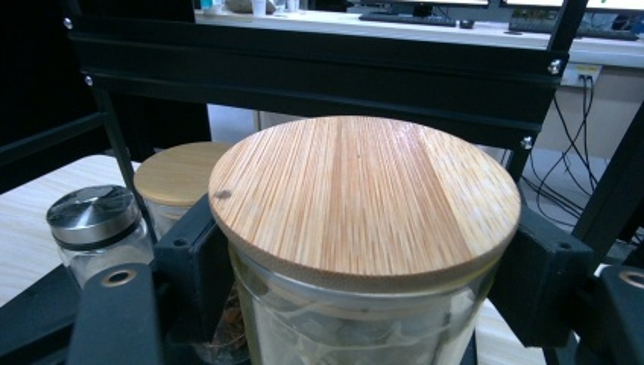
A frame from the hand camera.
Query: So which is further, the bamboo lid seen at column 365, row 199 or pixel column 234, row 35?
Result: Pixel column 234, row 35 is the more distant one.
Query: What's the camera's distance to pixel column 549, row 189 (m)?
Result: Approximately 1.672 metres.
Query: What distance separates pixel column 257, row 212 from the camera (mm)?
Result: 57 millimetres.
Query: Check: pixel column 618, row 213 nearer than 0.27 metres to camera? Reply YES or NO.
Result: YES
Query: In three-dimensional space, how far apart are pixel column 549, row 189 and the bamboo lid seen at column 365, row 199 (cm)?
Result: My estimate is 198.4 centimetres.
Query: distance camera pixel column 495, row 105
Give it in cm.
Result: It's roughly 22.0 centimetres from the lens.
